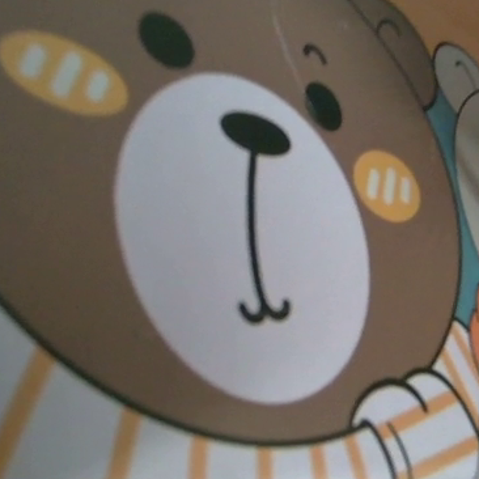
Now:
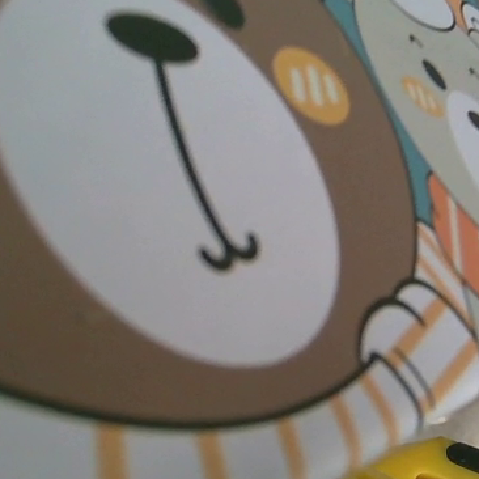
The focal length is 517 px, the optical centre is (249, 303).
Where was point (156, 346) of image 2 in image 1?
moved
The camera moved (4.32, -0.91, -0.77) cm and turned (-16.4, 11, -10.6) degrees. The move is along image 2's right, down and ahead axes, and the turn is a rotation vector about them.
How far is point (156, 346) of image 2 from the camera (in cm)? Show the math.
In image 1: it moved, so can't triangulate
Estimated depth ≈ 4.7 cm
